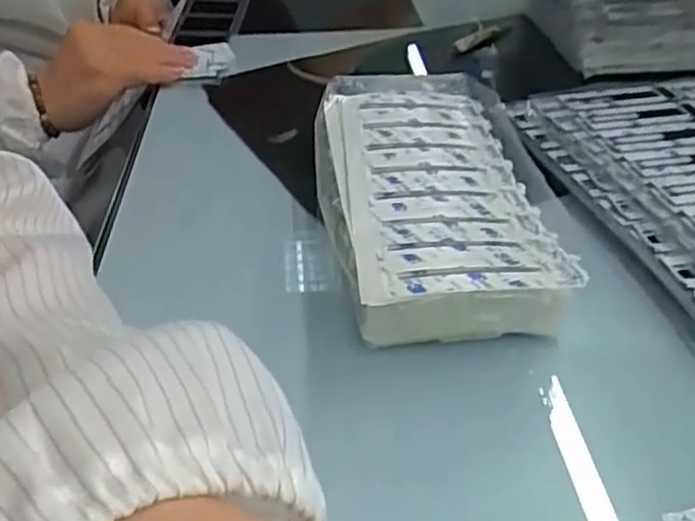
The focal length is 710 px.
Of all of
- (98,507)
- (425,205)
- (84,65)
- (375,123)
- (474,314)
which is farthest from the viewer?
(84,65)

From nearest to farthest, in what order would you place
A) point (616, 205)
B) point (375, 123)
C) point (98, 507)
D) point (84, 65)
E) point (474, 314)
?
1. point (98, 507)
2. point (474, 314)
3. point (616, 205)
4. point (375, 123)
5. point (84, 65)

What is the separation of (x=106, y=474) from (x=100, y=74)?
51.7 centimetres

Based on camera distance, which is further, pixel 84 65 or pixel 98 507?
pixel 84 65

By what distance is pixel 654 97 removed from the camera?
0.514m

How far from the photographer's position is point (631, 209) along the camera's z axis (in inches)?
16.23

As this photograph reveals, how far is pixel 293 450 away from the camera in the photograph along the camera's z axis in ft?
0.585

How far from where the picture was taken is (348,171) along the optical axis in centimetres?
41.2

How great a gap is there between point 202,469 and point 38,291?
0.112m

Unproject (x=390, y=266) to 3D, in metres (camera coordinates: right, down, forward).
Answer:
(0.020, 0.003, 0.326)

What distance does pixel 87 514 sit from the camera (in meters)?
0.131

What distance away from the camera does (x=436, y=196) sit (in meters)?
0.387

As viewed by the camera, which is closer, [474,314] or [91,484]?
[91,484]

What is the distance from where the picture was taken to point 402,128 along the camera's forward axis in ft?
1.488

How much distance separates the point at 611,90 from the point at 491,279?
0.288 m

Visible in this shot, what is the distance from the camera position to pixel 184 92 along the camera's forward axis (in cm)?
56.6

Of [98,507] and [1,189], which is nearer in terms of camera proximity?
[98,507]

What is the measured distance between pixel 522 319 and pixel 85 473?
0.784 ft

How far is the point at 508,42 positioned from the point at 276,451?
624 millimetres

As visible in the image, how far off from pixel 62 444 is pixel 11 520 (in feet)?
0.054

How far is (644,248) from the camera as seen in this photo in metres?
0.387

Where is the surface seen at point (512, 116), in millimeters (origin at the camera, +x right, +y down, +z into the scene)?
(118, -103, 507)

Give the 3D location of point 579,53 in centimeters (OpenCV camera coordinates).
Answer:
(19.4, -17.3, 59.5)
